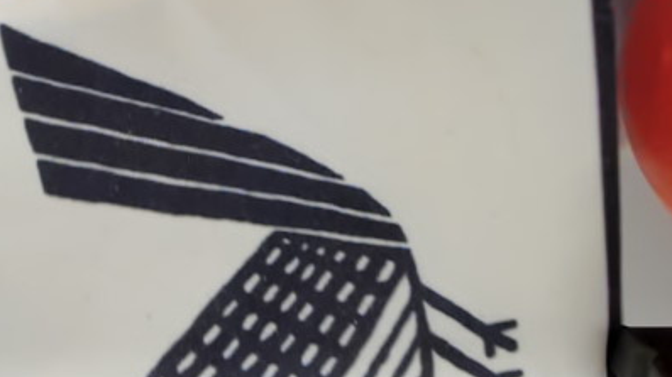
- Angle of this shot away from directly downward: 22 deg
